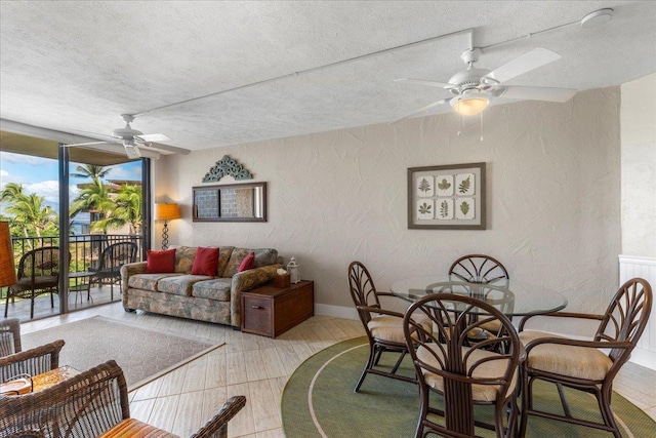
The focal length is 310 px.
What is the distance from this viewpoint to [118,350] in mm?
3115

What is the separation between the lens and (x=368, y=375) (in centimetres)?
262

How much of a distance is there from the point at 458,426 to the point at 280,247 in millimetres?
3346

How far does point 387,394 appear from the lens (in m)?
2.34

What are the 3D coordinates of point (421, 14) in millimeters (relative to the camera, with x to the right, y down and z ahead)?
(556, -1208, 1811)

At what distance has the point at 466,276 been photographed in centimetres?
344

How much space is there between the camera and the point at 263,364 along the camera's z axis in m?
2.81

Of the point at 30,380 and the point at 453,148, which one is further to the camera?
the point at 453,148

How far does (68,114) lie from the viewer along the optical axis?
136 inches

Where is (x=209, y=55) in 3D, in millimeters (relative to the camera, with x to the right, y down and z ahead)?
(-871, -1199, 2248)

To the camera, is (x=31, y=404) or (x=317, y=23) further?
(x=317, y=23)

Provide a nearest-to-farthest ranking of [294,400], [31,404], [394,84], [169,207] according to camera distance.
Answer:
1. [31,404]
2. [294,400]
3. [394,84]
4. [169,207]

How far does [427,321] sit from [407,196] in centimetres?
166

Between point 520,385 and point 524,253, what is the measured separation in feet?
5.49

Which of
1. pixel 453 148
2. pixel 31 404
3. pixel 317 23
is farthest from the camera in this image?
pixel 453 148

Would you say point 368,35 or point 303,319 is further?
point 303,319

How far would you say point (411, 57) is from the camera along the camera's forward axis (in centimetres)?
231

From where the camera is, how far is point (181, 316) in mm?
3961

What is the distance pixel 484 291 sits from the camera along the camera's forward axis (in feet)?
8.02

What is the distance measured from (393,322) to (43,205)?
508cm

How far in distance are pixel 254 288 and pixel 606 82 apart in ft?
13.6

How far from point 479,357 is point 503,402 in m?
0.34

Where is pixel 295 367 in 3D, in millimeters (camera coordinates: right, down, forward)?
(-290, 1334, 2744)
